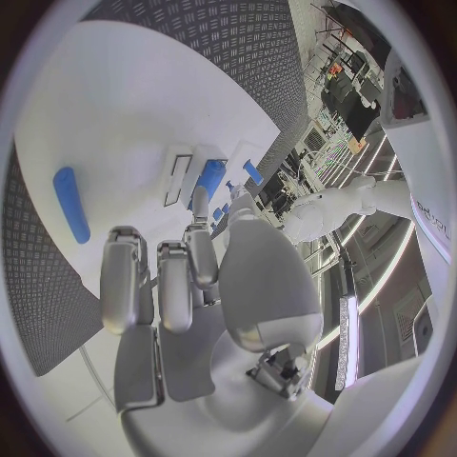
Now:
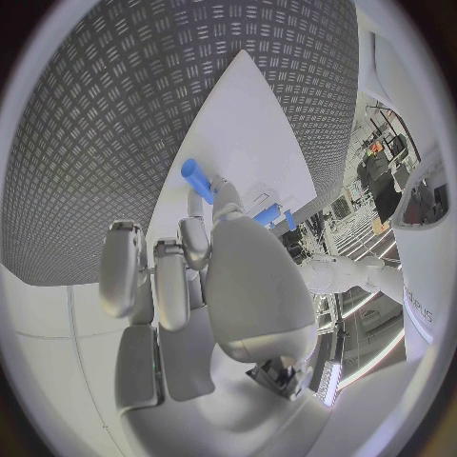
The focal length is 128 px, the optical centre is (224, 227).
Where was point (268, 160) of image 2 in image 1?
[156, 108]
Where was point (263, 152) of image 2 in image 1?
[138, 102]
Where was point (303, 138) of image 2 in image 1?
[203, 45]
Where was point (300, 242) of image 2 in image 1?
[283, 190]
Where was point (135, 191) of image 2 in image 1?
[40, 253]
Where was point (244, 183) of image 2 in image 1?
[144, 161]
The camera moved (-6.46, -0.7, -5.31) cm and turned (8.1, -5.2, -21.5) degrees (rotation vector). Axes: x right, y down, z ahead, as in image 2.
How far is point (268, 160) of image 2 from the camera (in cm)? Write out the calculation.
Same point in image 1: (156, 108)
Lens distortion: too large to triangulate
Depth ≈ 13.3 cm
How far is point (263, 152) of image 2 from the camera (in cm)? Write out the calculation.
Same point in image 1: (138, 102)
Lens distortion: too large to triangulate
Depth ≈ 12.1 cm
